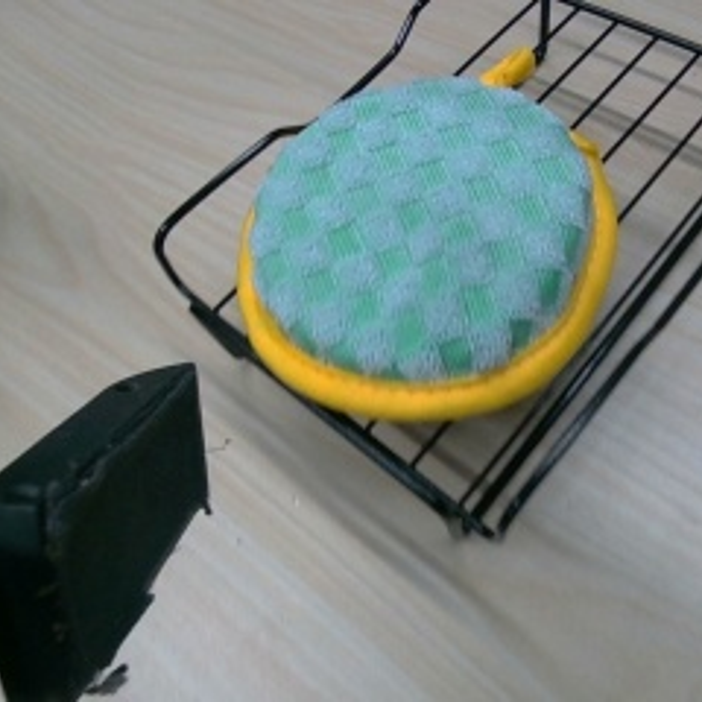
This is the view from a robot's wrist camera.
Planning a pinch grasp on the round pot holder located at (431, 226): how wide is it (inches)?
Roughly 4.6 inches.

